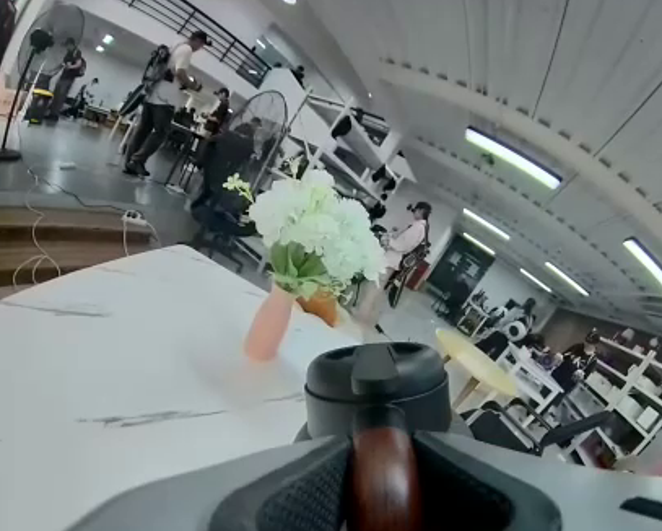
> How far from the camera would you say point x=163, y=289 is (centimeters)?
42.8 centimeters
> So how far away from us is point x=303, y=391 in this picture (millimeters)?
361 millimeters
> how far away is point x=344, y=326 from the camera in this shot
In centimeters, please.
188.5 centimeters
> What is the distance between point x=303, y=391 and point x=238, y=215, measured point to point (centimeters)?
225.3 centimeters
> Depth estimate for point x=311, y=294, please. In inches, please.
12.3 inches
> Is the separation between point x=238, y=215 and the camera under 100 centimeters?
no
